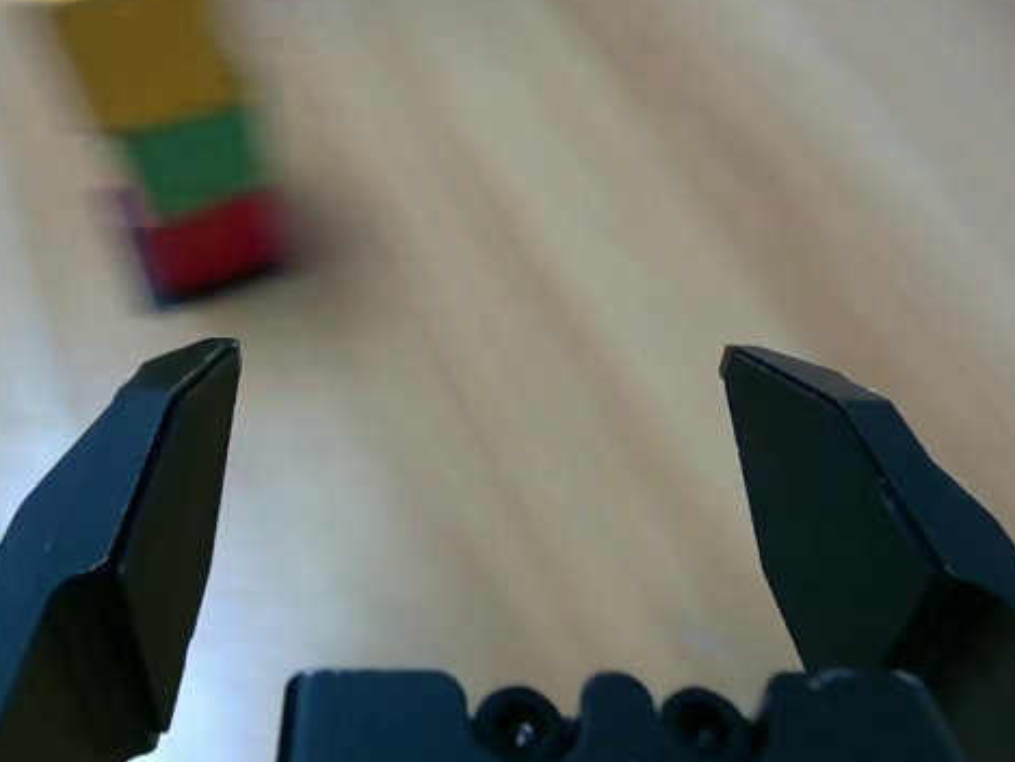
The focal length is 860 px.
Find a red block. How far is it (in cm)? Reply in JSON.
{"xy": [228, 243], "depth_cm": 25.7}
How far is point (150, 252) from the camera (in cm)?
24.8
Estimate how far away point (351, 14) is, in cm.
33.1
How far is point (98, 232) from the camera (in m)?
0.28
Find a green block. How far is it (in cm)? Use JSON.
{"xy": [193, 163], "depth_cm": 22.1}
